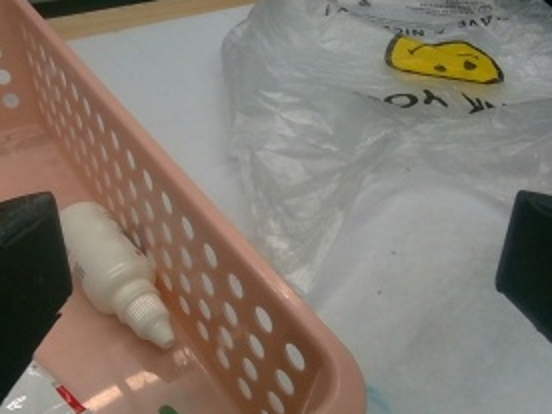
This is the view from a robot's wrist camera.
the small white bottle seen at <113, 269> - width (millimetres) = 31
